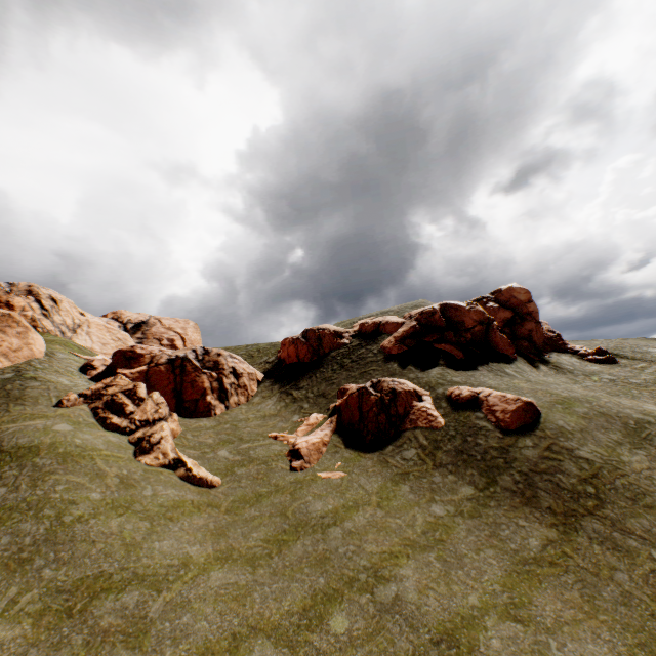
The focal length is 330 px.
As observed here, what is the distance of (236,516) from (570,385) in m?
25.7

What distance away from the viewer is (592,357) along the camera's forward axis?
3341 cm

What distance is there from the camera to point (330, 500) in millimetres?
15656

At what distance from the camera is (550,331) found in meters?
37.9

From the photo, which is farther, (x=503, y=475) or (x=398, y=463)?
(x=398, y=463)

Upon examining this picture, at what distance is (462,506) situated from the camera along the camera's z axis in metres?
14.7

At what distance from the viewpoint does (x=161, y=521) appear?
13438 millimetres

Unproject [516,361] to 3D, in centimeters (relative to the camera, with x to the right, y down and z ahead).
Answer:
(1629, 289, 2841)

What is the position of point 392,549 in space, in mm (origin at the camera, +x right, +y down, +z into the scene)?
(2469, 8552, 12641)

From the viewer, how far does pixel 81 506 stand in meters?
12.8

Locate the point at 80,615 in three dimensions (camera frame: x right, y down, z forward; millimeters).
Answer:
(-7175, 8334, 9508)

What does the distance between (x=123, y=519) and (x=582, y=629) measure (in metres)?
15.9

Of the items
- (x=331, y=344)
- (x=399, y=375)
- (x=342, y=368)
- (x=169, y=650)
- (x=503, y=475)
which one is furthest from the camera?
(x=331, y=344)

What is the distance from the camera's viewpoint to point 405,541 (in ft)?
42.8

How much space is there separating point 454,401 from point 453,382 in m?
2.21

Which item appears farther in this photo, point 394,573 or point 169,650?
point 394,573

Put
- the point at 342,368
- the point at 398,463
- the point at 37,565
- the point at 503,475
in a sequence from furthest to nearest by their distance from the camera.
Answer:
the point at 342,368 > the point at 398,463 > the point at 503,475 > the point at 37,565

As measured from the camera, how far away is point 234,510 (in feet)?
49.1

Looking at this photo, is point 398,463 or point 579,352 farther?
point 579,352

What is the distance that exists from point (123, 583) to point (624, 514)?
61.1ft

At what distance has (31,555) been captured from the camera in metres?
10.7

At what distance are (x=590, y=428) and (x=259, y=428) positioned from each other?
66.3ft

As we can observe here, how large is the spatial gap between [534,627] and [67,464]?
60.1ft
